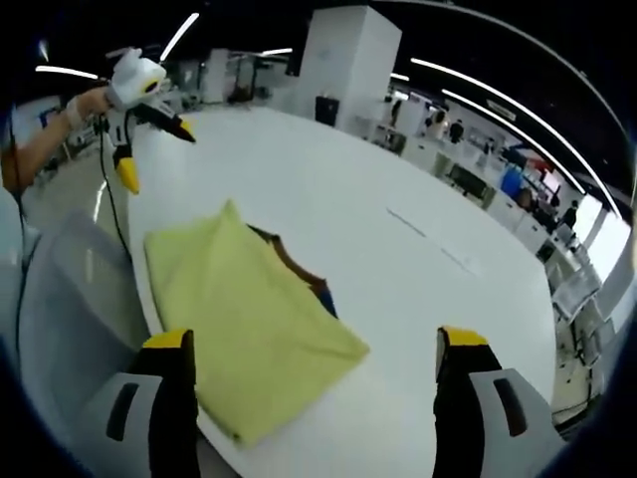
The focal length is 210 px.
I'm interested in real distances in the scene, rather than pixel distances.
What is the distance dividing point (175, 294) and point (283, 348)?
169 mm

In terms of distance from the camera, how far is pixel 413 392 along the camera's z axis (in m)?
0.198

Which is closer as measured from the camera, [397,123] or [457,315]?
[457,315]

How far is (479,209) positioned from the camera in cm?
75.8

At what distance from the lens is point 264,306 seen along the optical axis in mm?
269

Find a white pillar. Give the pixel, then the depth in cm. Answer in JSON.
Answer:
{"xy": [343, 60], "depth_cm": 206.1}

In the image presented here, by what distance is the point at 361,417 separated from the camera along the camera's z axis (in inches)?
6.80

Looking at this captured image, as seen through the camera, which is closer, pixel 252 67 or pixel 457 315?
pixel 457 315

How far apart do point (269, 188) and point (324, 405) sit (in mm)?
465

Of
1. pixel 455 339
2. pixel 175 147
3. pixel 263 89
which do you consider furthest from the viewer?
pixel 263 89

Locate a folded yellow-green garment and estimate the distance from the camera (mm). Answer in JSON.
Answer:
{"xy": [234, 309], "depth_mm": 255}

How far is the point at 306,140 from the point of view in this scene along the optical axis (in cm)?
89.7

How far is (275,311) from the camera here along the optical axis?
26.7 centimetres

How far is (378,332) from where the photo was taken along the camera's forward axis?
0.268 meters

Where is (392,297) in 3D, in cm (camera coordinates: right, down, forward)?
(12.7, 9.5, 31.9)

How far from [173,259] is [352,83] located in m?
2.944

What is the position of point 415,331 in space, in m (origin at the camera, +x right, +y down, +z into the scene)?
(0.154, 0.140, 0.274)

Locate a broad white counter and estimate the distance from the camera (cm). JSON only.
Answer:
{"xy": [398, 269], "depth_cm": 37.2}

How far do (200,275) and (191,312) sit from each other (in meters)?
0.064

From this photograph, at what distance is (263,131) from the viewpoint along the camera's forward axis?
0.928 m
